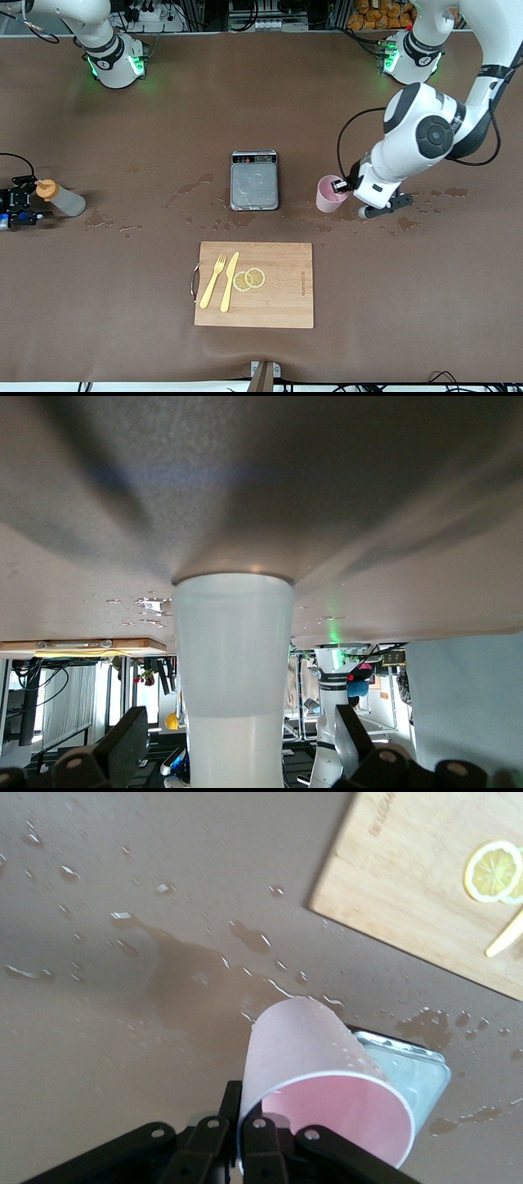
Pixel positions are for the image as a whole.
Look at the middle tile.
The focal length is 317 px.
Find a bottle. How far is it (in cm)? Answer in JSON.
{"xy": [234, 665], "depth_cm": 15.4}
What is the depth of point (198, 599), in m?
0.161
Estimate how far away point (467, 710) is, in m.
1.601
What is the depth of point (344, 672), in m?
1.292
